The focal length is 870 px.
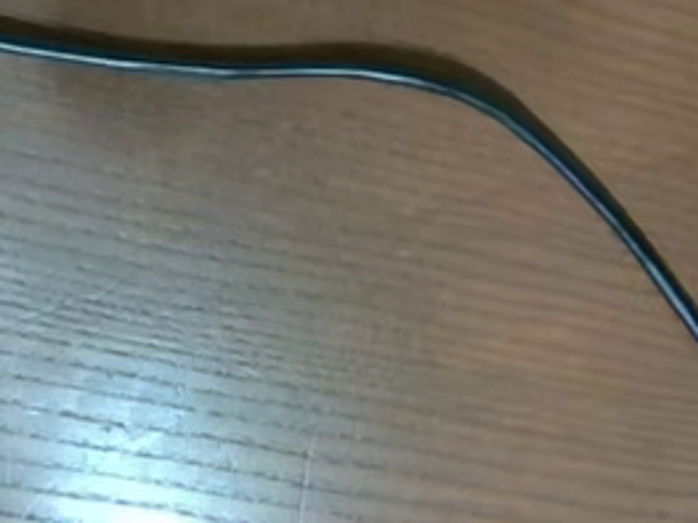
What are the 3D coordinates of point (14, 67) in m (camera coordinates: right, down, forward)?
(-0.070, -0.041, 0.177)

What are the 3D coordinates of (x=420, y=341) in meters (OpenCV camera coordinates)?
(0.018, 0.020, 0.221)

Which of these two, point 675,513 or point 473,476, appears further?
point 675,513

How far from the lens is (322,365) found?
0.215 meters

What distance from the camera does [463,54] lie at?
0.663 feet

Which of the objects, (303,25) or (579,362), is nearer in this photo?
(303,25)

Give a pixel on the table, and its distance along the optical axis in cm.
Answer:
[91,359], 19.9 cm

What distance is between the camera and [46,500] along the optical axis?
206 millimetres

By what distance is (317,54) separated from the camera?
19.3 centimetres

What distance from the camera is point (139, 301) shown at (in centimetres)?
19.8

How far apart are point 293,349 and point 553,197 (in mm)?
75

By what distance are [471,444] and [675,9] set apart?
0.394ft

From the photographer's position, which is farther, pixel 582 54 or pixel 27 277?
pixel 582 54

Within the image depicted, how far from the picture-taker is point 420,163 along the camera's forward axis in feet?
0.679

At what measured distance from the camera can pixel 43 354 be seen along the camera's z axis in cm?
19.6

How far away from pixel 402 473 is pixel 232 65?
0.378ft

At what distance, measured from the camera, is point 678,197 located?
228mm

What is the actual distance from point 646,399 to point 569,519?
1.60 inches
